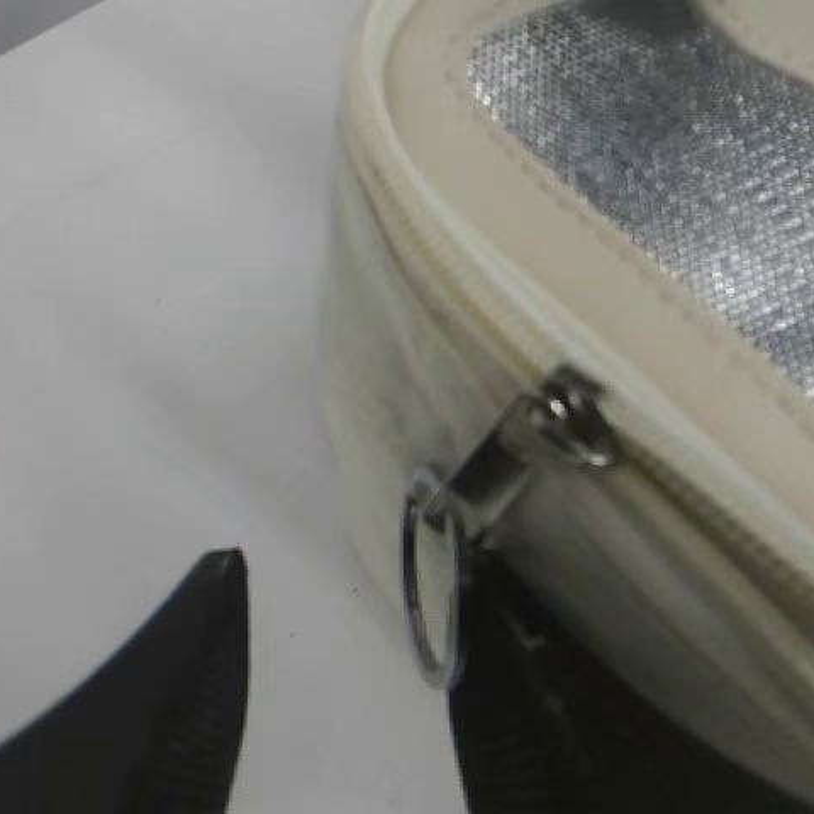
Distance from the claw tips to the zipper located at (x=467, y=282) is estimated at 5.1 cm.
Relative to the jaws and in their own frame, the slider located at (x=572, y=421) is 2.3 cm right, 3.7 cm up and 2.0 cm back.
